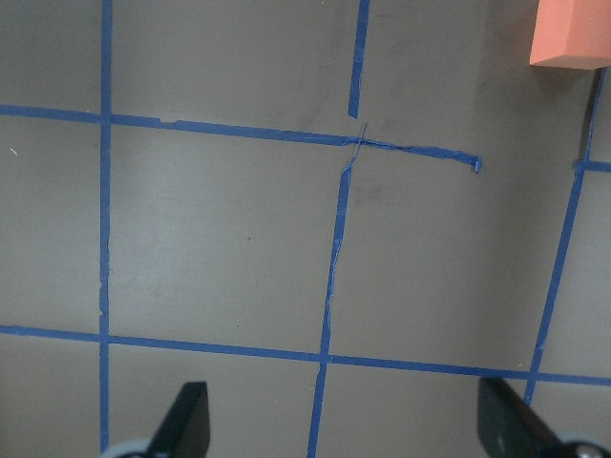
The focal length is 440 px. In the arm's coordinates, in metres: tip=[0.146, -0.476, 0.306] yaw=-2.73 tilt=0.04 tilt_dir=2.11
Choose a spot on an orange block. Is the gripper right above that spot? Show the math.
Orange block: pixel (574, 34)
Where the gripper would land: (319, 242)
Gap right in the image ~ 0.217 m
Gap up in the image ~ 0.185 m
Image right, in the arm's axes = (cos(yaw), sin(yaw)) = (cos(-2.73), sin(-2.73)) = (-0.916, -0.400)
Image up, in the arm's axes = (-sin(yaw), cos(yaw)) = (0.400, -0.916)
Move = gap right * image right + gap up * image up = 0.217 * (-0.916, -0.400) + 0.185 * (0.400, -0.916) = (-0.125, -0.256) m
Target = tip + move = (0.146, -0.476) + (-0.125, -0.256) = (0.021, -0.732) m
Distance to move = sqrt((-0.125)**2 + (-0.256)**2) = 0.285 m
Lined up (within 0.02 m)? 0.285 >= 0.02, so no
